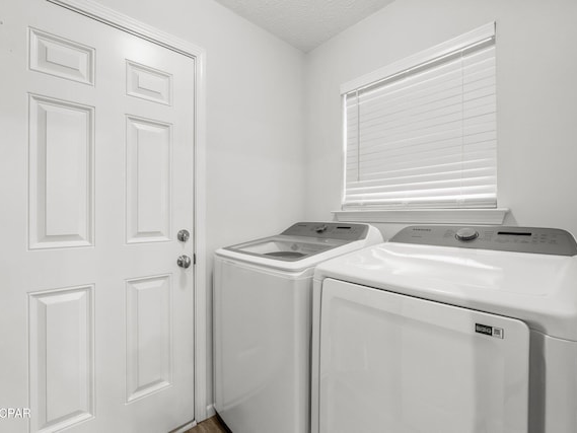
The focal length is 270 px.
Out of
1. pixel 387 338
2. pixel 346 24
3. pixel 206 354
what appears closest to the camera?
pixel 387 338

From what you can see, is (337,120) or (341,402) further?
(337,120)

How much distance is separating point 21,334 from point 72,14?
1.32m

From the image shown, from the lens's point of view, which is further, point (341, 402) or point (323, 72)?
point (323, 72)

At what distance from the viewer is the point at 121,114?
4.14 feet

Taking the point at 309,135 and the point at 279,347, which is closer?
the point at 279,347

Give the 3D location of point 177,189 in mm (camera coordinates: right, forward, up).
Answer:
(-593, 1446, 147)

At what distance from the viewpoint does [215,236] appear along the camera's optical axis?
1.60 m

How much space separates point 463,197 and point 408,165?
13.6 inches

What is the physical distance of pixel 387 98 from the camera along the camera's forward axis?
1702 mm

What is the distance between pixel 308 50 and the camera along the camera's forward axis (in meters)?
2.12

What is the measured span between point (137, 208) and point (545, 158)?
185 cm

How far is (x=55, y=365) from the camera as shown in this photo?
3.60ft

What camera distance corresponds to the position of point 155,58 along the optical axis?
1.37 metres

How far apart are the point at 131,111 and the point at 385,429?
1.60 m

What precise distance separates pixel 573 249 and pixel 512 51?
906 millimetres

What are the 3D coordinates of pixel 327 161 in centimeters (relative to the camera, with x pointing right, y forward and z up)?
(28, 201, 40)

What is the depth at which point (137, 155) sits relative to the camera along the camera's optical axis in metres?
1.32

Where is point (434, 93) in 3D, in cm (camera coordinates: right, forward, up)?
(79, 151, 67)

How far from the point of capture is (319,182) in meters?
2.06

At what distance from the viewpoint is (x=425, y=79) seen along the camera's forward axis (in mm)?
1543

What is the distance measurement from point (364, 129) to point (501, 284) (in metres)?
1.34

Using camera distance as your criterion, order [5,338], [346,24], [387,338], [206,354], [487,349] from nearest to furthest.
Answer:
[487,349] < [387,338] < [5,338] < [206,354] < [346,24]
